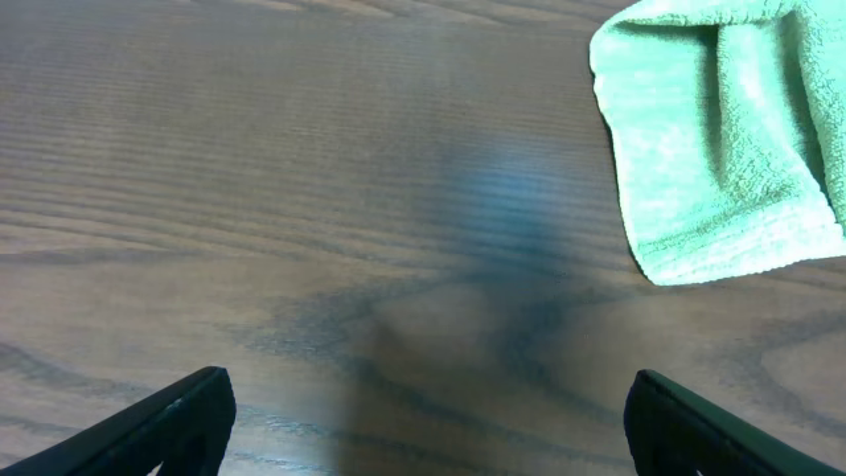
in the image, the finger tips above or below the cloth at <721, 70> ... below
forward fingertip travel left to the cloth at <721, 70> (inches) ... 8.5
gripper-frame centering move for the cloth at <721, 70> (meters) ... 0.185 right, 0.050 up
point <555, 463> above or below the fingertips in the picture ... below
